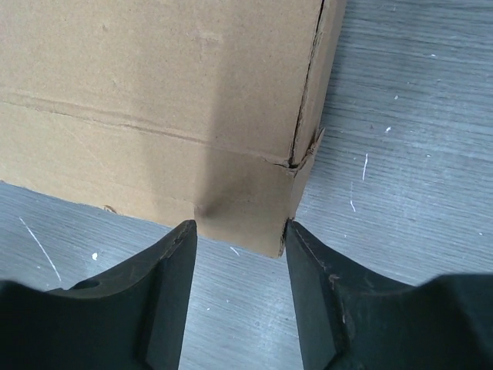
How far forward is the box @ column 154, row 77, measured from the fingertips along where the gripper points? -> 4.0 cm
gripper has to go right for the box @ column 154, row 77? Return a boolean. -> false
